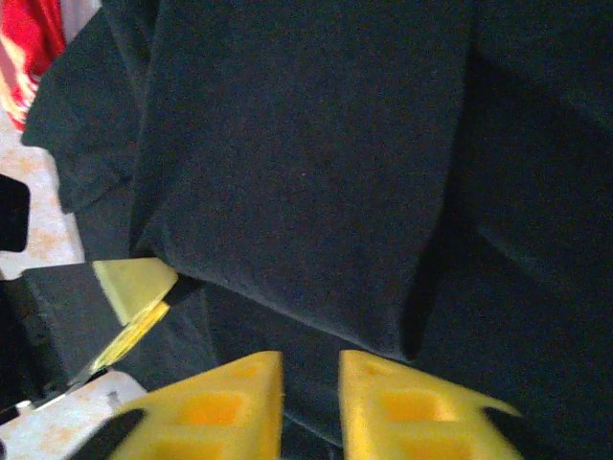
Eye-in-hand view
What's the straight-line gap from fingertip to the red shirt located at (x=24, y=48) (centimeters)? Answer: Measured at the fingertips, my distance to the red shirt located at (x=24, y=48) is 44.8 centimeters.
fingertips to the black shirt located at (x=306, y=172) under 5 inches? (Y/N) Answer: Y
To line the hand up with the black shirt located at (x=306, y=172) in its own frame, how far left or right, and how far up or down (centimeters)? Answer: Aligning the claw with the black shirt located at (x=306, y=172) in the tool frame takes 0.2 centimeters to the left and 2.5 centimeters up.
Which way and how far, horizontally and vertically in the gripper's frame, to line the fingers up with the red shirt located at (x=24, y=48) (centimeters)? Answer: In the gripper frame, pointing the fingers straight at the red shirt located at (x=24, y=48) calls for a shift of 28.4 centimeters to the left and 7.0 centimeters up.
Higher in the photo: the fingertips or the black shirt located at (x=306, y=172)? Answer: The black shirt located at (x=306, y=172) is higher in the photo.
